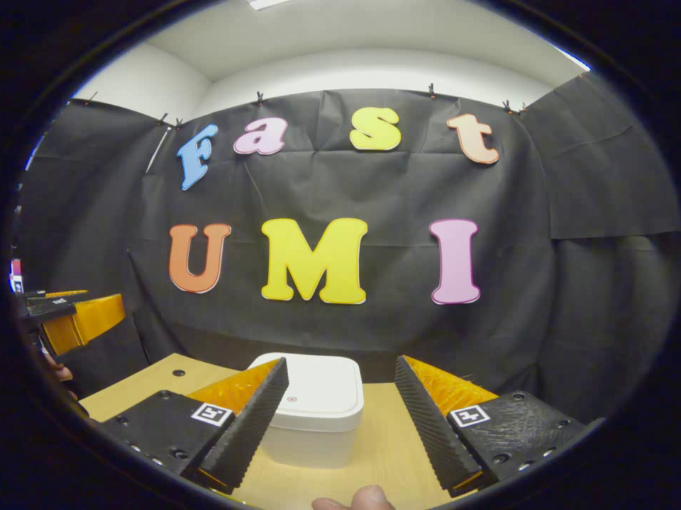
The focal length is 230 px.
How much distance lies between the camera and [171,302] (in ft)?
2.435

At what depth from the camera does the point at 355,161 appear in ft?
2.485

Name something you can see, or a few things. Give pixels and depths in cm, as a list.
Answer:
- wooden desktop [385,439]: 38.7 cm
- white garbage bin [314,414]: 23.4 cm

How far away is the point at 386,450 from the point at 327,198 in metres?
0.842

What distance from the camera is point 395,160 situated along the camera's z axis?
741mm

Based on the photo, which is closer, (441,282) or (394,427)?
(394,427)

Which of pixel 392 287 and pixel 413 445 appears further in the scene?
pixel 392 287

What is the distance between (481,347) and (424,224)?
520mm

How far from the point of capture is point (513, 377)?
603mm

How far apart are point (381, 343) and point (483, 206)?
60.9 cm

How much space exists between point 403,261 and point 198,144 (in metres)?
1.117

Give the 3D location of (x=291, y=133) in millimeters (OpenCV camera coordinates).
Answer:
(-191, -556, 797)

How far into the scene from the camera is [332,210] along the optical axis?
0.736 meters

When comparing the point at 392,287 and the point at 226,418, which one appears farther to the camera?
the point at 392,287

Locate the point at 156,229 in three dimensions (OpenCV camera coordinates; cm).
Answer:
(-80.2, -15.7, 77.7)

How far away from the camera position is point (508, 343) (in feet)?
2.043

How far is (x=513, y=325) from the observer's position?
625 mm

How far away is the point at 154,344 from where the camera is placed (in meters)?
0.721
